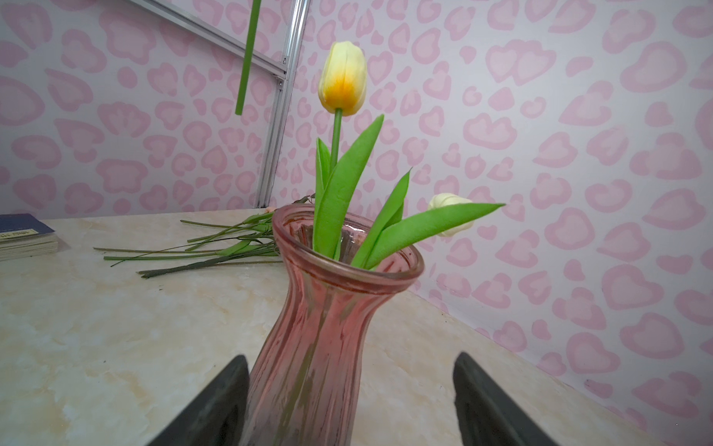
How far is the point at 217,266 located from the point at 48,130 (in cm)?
39.0

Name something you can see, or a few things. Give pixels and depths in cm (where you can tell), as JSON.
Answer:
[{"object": "yellow tulip", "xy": [343, 80], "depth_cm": 17.2}, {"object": "blue booklet", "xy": [13, 236]}, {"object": "pink glass vase", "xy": [333, 309]}]

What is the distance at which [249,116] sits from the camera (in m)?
0.762

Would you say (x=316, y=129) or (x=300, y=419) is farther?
(x=316, y=129)

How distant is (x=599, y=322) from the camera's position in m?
0.477

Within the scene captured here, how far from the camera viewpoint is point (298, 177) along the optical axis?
824 millimetres

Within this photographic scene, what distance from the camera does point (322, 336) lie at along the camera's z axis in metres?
0.153

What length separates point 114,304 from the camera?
0.324 meters

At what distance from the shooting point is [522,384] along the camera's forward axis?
440 millimetres

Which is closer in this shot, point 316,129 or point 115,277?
point 115,277

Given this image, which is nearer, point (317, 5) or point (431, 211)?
point (431, 211)

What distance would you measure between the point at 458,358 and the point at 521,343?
571 mm

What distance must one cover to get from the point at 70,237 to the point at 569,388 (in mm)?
889

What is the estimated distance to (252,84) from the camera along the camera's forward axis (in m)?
0.738

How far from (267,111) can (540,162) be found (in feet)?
2.407

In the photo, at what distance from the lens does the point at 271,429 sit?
0.166 m

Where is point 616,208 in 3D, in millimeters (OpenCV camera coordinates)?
(445, -24, 457)

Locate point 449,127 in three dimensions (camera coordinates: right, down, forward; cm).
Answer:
(20.8, -20.1, 58.7)
